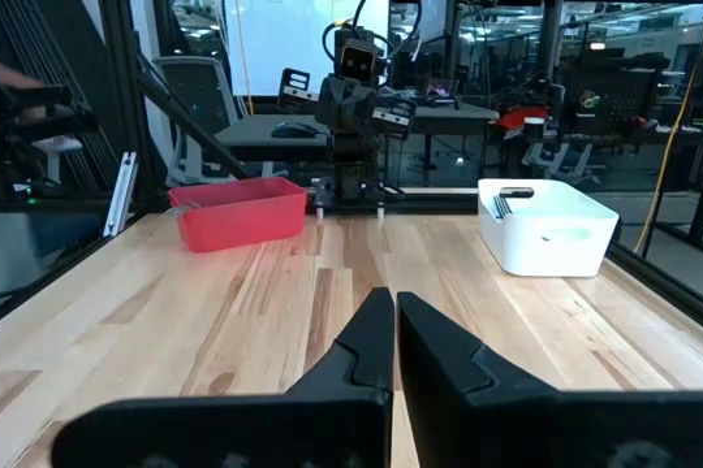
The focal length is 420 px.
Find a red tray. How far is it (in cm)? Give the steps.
Location: (246, 212)
Endpoints: (179, 221), (304, 206)
Size in pixels = √((304 − 179)² + (221 − 206)²) = 126 px
Real size ≈ 18.1 cm
Depth = focal length × real size ÷ size in pixels = 420 × 18.1 ÷ 126 = 60.3 cm
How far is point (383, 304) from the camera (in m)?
0.094
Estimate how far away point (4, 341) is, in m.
0.393
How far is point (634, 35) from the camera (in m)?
3.339
